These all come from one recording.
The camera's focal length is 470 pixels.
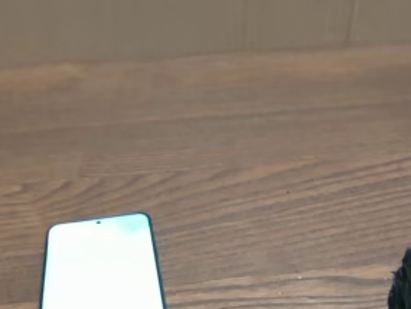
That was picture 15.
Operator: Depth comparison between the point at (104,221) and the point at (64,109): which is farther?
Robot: point at (64,109)
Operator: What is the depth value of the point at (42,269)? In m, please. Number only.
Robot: 0.322
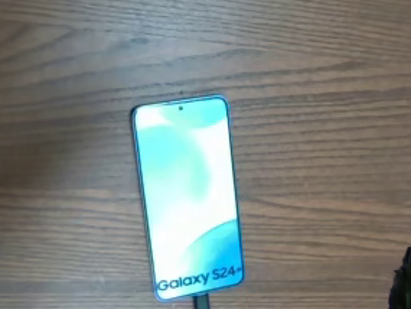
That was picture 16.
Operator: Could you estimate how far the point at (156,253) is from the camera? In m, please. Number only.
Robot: 0.377
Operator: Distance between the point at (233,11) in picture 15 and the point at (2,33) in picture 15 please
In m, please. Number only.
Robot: 0.300
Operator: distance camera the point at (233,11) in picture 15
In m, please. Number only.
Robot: 0.603
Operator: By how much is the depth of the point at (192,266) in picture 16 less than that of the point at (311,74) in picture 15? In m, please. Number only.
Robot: 0.193
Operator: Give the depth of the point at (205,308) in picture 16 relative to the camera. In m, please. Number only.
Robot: 0.400
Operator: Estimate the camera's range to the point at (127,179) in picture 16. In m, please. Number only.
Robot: 0.366
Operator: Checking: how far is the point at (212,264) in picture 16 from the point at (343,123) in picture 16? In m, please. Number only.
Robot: 0.163
